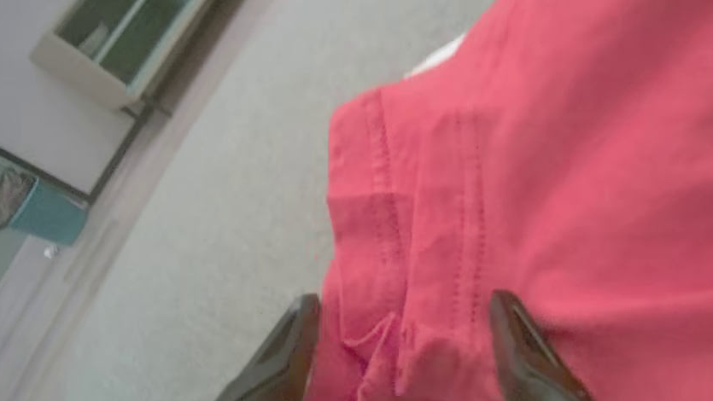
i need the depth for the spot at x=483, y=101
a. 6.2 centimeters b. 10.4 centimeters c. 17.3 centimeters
b
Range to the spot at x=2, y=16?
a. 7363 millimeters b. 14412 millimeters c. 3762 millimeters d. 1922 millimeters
d
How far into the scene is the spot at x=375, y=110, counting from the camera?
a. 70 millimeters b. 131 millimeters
b
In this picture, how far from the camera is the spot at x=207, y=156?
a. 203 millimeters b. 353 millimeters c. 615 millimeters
b
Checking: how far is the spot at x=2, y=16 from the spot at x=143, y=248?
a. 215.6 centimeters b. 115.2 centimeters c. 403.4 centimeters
a
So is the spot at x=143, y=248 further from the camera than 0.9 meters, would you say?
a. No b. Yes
a
